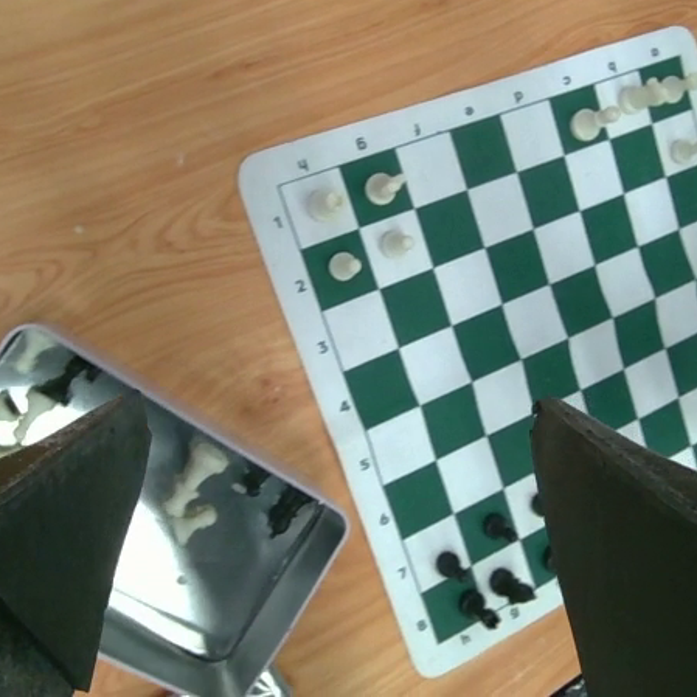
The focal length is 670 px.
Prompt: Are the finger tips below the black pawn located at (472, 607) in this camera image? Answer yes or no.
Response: no

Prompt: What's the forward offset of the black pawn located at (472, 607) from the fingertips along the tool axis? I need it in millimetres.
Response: approx. 48 mm

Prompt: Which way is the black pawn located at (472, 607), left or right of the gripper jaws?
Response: right

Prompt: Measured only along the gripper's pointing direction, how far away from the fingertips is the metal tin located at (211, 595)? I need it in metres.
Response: approx. 0.039 m

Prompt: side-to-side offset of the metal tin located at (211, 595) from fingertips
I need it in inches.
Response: left: 2.9 in

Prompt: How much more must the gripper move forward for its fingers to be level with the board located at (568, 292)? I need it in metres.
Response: approx. 0.213 m

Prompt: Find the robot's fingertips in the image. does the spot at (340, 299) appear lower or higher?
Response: higher

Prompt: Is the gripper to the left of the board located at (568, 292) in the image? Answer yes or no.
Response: yes

